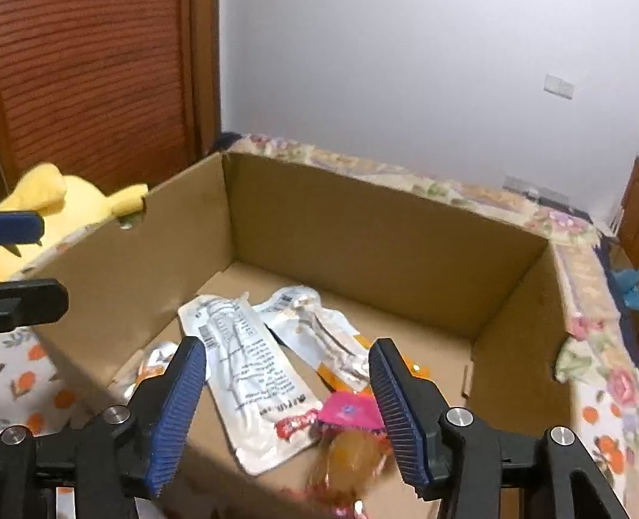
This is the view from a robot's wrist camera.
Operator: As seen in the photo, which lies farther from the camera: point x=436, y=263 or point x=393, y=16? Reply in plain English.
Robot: I think point x=393, y=16.
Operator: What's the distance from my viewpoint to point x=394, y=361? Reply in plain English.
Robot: 4.0 inches, roughly.
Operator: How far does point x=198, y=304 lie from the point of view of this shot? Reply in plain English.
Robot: That's 12.4 inches.
